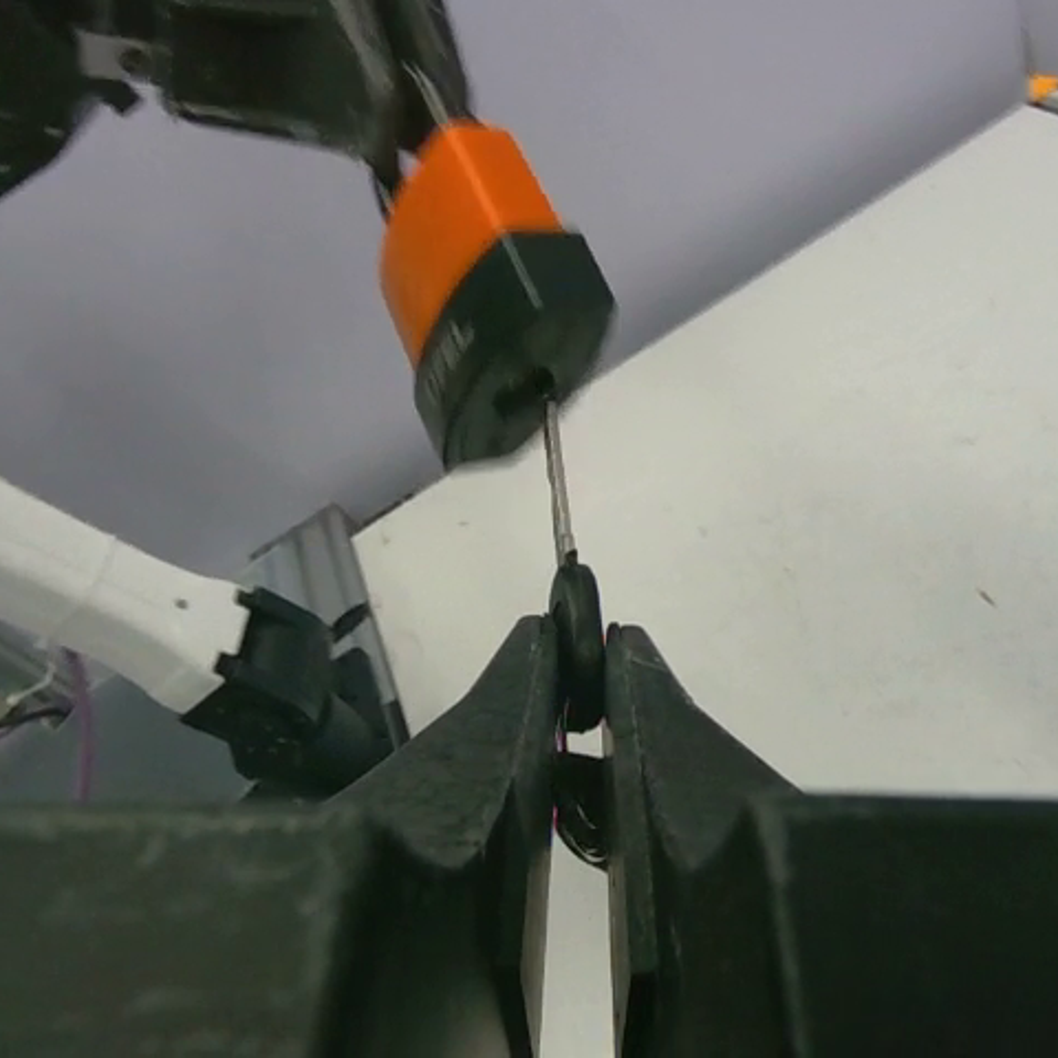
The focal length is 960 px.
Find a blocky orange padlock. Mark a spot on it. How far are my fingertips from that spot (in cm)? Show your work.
Where the fingertips would meet: pixel (579, 645), depth ≈ 14.9 cm
Blocky orange padlock: pixel (490, 287), depth ≈ 15.2 cm
Forward = object depth − fingertip depth = 15.2 − 14.9 = 0.3 cm
Right of the fingertips ≈ -1.4 cm
Down from the fingertips ≈ -5.6 cm
Straight-line distance = √(forward² + right² + down²) = √(0.3² + (-1.4)² + (-5.6)²) = 5.8 cm
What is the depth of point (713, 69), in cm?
76.5
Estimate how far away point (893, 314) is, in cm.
72.8
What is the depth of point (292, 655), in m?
0.561
